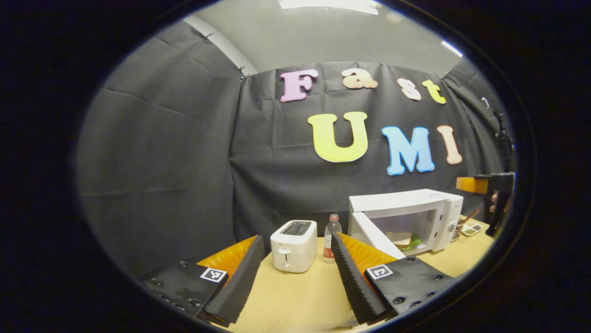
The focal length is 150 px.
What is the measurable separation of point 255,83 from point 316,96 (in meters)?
0.574

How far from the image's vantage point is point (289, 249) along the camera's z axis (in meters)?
0.408

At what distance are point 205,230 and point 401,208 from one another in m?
0.848

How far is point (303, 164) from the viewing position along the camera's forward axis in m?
0.806

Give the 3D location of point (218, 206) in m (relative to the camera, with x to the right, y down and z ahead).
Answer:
(-0.434, 0.238, 0.715)

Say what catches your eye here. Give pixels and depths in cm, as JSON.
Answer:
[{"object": "toaster", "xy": [294, 245], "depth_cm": 40.7}]

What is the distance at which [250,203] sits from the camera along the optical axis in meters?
0.834

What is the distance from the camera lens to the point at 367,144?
0.758m

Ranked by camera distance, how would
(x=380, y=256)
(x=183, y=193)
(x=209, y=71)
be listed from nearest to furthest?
1. (x=380, y=256)
2. (x=183, y=193)
3. (x=209, y=71)

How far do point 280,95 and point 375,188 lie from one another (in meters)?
0.954

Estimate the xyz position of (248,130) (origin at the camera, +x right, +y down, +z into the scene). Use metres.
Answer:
(-0.312, -0.277, 0.895)

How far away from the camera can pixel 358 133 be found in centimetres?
77.5

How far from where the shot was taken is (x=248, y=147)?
2.856 ft

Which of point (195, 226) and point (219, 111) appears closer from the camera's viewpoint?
point (195, 226)

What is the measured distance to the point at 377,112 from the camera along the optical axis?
77.1 centimetres

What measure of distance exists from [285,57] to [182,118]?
92.79 inches

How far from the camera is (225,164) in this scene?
82.2 centimetres

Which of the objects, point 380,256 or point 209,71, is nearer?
point 380,256
